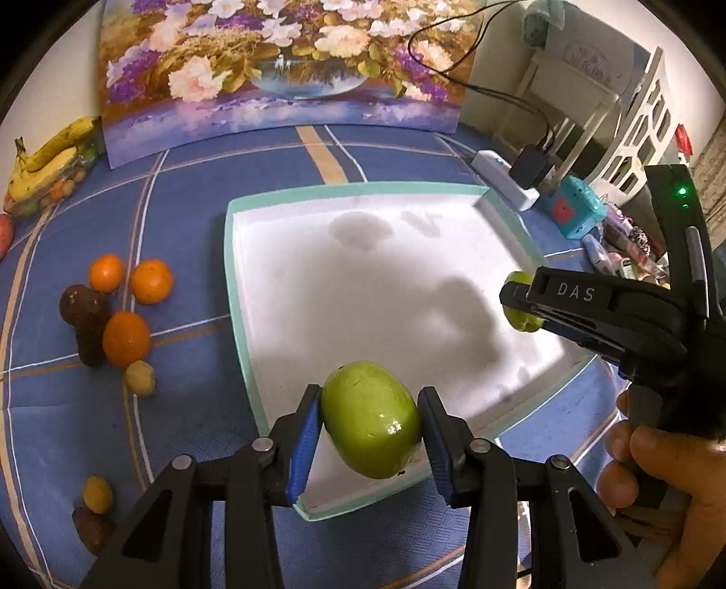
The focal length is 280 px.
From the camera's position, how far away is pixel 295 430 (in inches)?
3.29

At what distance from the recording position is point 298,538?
0.13m

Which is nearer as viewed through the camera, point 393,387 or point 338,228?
point 393,387

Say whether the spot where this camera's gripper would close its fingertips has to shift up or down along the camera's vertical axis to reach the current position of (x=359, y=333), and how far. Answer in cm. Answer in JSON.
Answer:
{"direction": "up", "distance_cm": 2.4}

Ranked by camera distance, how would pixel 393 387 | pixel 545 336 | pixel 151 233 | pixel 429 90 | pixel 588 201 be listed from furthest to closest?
1. pixel 429 90
2. pixel 588 201
3. pixel 545 336
4. pixel 151 233
5. pixel 393 387

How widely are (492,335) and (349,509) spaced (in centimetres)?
18.0

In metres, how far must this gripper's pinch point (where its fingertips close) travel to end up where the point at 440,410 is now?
0.04

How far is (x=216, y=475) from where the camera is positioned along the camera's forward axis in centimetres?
6.4

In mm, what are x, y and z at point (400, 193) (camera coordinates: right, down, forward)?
(34, -127, 261)

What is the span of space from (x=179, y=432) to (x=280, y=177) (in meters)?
0.26

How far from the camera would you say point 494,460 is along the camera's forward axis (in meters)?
0.07

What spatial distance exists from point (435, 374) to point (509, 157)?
1.786 ft

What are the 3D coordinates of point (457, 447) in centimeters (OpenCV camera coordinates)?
(2.7, 3.9, 7.5)

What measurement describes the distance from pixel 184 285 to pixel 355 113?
1.172 feet

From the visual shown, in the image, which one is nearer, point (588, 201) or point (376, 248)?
point (376, 248)

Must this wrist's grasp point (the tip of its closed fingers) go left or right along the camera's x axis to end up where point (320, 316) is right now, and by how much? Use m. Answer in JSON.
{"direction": "left", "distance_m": 0.033}

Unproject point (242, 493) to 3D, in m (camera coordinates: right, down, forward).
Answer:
(-0.031, 0.043, 0.054)

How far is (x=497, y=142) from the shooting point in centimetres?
50.7

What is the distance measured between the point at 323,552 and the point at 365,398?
0.387 ft

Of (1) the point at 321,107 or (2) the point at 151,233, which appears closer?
(2) the point at 151,233

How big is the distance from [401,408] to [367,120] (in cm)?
43.9

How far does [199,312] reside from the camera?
0.588 ft

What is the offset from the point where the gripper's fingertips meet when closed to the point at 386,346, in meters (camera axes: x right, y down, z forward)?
(0.014, -0.015, 0.067)

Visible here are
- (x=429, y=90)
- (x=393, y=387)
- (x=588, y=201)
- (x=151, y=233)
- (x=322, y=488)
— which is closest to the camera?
(x=393, y=387)

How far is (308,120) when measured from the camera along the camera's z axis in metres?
0.33

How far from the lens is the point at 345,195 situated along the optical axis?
0.24 metres

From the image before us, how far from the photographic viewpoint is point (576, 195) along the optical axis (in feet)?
1.01
